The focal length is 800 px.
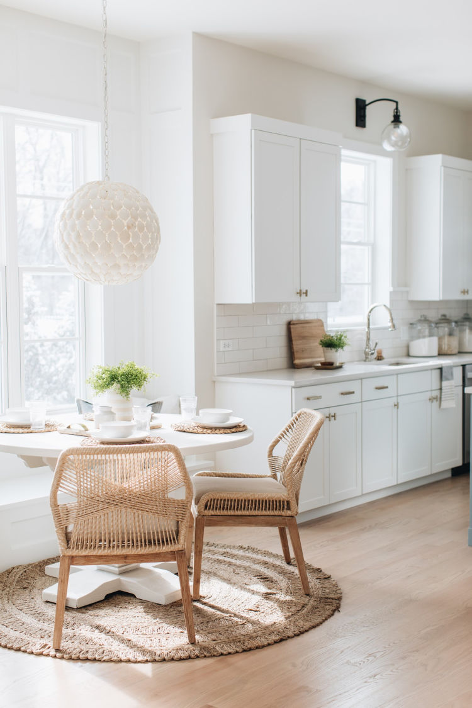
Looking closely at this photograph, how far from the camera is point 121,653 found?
2.99 meters

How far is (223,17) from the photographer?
178 inches

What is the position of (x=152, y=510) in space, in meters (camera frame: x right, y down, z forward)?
(-0.31, 0.58, 2.97)

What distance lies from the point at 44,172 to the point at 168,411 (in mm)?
1574

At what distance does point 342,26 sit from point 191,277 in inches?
68.4

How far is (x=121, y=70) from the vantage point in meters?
4.85

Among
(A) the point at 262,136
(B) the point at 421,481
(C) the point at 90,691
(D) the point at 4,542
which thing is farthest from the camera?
(B) the point at 421,481

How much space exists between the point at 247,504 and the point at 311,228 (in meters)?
2.29

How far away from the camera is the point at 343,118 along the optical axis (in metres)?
5.82

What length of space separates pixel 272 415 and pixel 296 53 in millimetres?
2388

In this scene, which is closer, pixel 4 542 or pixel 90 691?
pixel 90 691

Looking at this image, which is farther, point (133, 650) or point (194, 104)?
point (194, 104)

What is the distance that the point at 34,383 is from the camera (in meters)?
4.63

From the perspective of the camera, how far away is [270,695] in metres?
2.69

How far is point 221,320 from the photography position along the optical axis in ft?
16.4

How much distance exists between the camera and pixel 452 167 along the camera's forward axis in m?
6.36

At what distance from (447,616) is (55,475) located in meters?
1.73

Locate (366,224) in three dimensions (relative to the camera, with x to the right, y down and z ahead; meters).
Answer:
(1.04, -1.03, 6.34)

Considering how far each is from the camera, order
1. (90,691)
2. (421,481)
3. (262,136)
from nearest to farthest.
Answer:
(90,691)
(262,136)
(421,481)

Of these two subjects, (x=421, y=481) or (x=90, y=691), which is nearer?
(x=90, y=691)

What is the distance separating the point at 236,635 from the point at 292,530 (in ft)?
1.78

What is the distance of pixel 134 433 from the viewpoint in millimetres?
3279

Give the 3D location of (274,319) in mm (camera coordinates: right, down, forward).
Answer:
(262, -234, 5391)
